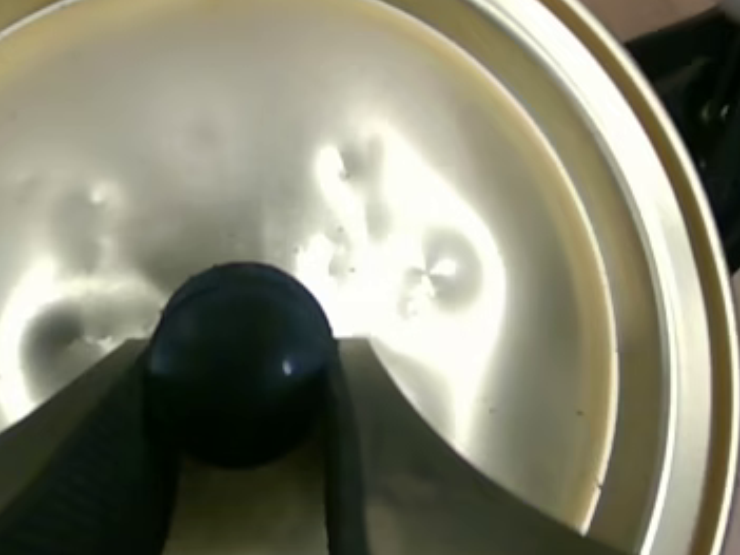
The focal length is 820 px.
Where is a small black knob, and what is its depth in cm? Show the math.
Pixel: (243, 340)
Edge pixels: (214, 463), (263, 267)
Apparent size = sqrt((263 - 214)^2 + (463 - 267)^2) = 202 px
True size ≈ 2.8 cm
Distance = focal length * true size / apparent size = 820 * 2.8 / 202 = 11.4 cm
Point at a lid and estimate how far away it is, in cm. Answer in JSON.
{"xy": [140, 72], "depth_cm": 14.0}
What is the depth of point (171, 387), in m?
0.112
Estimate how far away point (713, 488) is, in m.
0.133
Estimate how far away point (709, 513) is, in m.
0.132
